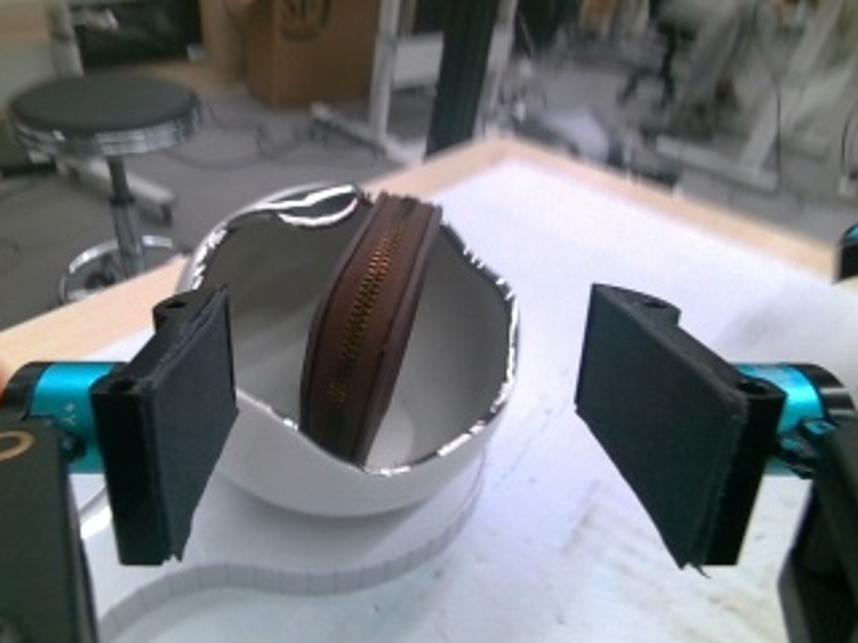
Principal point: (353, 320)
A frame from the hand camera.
Please state where the brown zippered pouch is relative to the camera as three numbers (x, y, z) in m, using axes x right, y up, z backward. (0.004, -0.003, -0.180)
